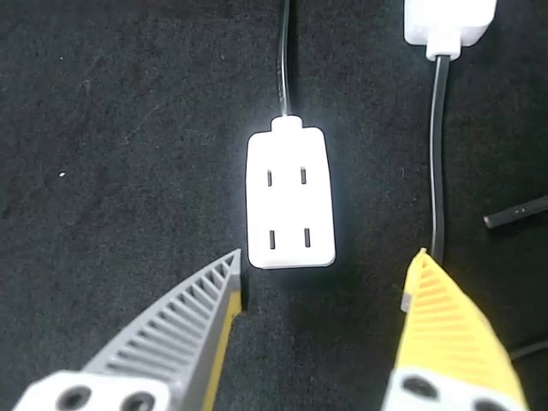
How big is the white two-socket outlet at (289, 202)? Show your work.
Real size ≈ 5.6 cm
Edges: (285, 116), (292, 266)
Apparent size = √((292 - 285)² + (266 - 116)²) = 150 px
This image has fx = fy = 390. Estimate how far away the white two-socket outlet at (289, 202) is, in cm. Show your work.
Depth = focal length × real size / apparent size = 390 × 5.6 / 150 = 14.6 cm
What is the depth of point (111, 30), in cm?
17.2
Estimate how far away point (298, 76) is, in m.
0.158
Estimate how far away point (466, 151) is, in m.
0.145
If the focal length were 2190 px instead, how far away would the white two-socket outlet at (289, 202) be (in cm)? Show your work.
Depth = focal length × real size / apparent size = 2190 × 5.6 / 150 = 81.8 cm
